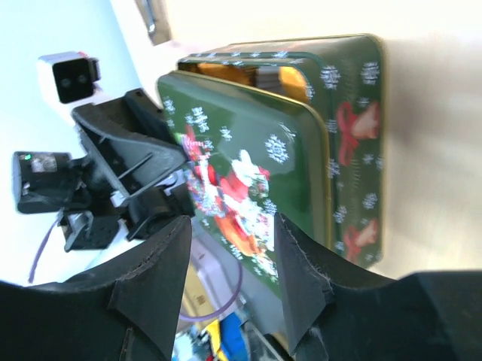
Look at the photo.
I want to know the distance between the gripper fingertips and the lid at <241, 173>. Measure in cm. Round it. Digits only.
5
